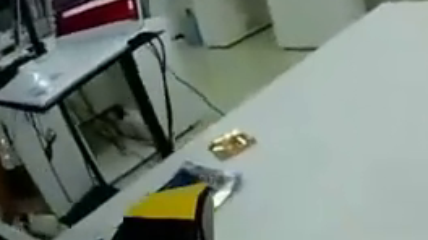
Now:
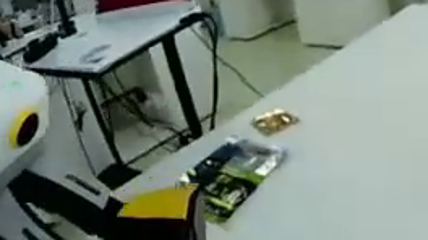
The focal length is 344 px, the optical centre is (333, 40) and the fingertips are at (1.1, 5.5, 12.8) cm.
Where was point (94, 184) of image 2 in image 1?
[25, 239]
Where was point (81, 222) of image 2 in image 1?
out of view
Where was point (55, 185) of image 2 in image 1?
out of view
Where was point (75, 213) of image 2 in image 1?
out of view
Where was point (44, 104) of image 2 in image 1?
out of view
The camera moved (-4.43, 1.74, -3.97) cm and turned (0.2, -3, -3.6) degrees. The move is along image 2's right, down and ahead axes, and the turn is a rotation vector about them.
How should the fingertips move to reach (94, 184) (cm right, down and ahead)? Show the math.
Same point in image 1: (25, 239)
Lens distortion: too large to triangulate
Depth by eye: about 17.8 cm
Right of the camera: about -16.4 cm
Down from the camera: about 9.9 cm
Offset = (right, down, depth) - fingertips = (-16.4, 9.9, 17.8) - (1.1, 5.5, 12.8) = (-17.5, 4.4, 5.0) cm
Is that point where the fingertips would close? no
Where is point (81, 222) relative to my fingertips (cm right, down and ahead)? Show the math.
Same point in image 1: out of view, so can't triangulate
Depth by eye: about 15.4 cm
Right of the camera: about -16.4 cm
Down from the camera: about 11.9 cm
Offset = (right, down, depth) - fingertips = (-16.4, 11.9, 15.4) - (1.1, 5.5, 12.8) = (-17.5, 6.4, 2.6) cm
Is that point where the fingertips would close? no
